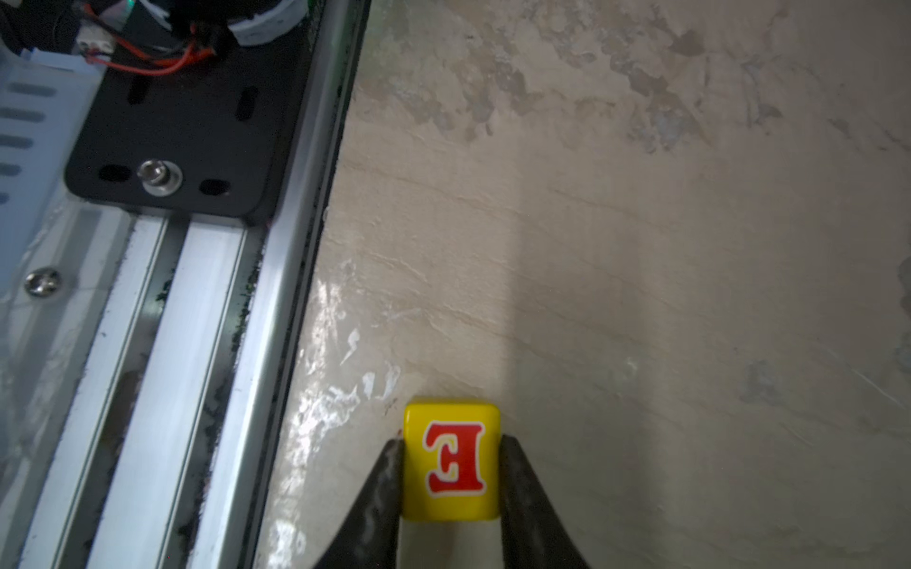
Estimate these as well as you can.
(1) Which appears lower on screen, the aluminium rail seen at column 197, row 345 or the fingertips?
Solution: The fingertips
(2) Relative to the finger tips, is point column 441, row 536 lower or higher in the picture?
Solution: Lower
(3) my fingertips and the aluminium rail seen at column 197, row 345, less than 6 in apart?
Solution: Yes
